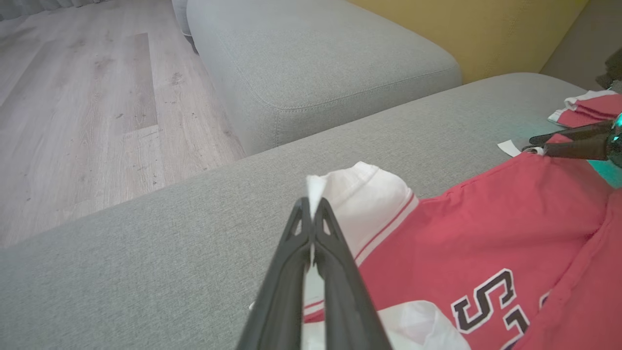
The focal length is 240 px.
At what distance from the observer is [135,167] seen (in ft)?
2.62

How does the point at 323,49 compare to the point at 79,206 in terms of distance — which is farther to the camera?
the point at 79,206

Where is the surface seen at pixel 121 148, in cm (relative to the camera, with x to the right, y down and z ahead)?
(-69.8, -13.3, 85.8)

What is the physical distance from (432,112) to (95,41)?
7.324 feet

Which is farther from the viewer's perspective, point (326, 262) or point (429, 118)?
point (429, 118)

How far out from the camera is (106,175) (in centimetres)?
77.5

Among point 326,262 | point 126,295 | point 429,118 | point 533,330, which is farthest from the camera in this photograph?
point 429,118

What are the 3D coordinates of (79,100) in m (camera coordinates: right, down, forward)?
(-1.088, -0.397, 1.071)

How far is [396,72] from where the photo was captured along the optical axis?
0.52 m

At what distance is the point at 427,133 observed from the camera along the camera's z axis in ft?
1.09

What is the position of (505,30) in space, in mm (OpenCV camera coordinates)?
(466, -368, 539)

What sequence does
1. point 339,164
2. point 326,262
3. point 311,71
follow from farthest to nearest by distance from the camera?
point 311,71 > point 339,164 > point 326,262

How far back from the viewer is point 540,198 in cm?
23.7

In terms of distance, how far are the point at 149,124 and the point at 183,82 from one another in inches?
13.47

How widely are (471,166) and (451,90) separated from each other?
0.830 ft

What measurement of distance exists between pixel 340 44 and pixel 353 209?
21.83 inches

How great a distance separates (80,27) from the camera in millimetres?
1751

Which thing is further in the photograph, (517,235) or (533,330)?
(517,235)

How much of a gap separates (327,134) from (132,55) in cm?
165.3

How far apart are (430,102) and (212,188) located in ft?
1.25

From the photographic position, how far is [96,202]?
707 mm

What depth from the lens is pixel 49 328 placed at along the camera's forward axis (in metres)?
0.18

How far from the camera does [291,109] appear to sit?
0.45 m
